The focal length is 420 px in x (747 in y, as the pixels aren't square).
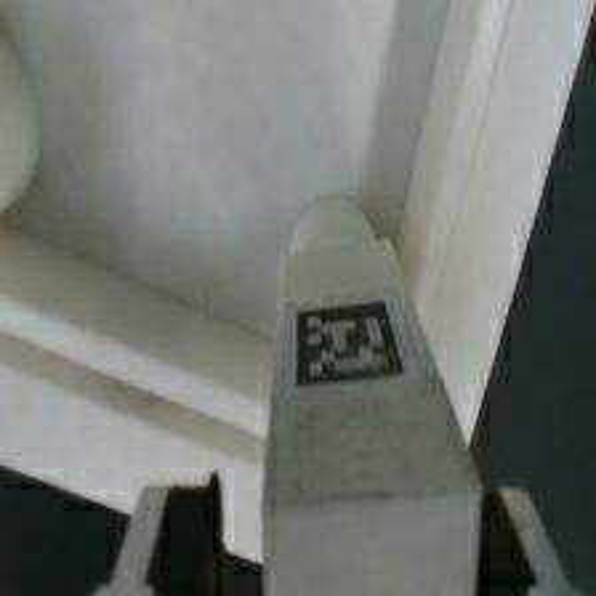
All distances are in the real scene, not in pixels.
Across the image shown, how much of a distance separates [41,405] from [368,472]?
10.6cm

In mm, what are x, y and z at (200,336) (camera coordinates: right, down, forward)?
(-33, 8, 135)

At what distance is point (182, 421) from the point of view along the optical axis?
0.125m

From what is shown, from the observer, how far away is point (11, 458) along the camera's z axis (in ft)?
0.417

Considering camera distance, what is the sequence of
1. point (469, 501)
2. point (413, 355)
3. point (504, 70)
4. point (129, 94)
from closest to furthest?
point (469, 501), point (413, 355), point (504, 70), point (129, 94)

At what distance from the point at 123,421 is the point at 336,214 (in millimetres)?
72

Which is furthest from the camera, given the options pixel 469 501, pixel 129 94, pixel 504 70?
pixel 129 94

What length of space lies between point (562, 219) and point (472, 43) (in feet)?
0.216

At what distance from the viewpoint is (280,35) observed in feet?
0.421

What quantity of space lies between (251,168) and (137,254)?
0.041 m

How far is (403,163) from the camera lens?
137 millimetres

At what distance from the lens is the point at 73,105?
13.0 cm

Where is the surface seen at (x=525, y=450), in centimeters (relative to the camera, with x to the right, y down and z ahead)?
(8.7, 3.5, 16.5)

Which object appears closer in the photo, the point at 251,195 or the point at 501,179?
the point at 501,179

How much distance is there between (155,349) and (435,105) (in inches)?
3.61

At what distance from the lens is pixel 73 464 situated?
0.127 meters

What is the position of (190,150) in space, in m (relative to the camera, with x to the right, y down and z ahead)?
(-0.036, -0.026, 0.134)

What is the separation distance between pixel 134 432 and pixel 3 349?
0.039 meters

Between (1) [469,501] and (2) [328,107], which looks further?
(2) [328,107]

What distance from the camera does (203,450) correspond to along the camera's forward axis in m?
0.127

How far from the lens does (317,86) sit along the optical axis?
13.1cm

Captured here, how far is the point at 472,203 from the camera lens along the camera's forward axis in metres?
0.114

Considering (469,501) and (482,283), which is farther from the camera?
(482,283)
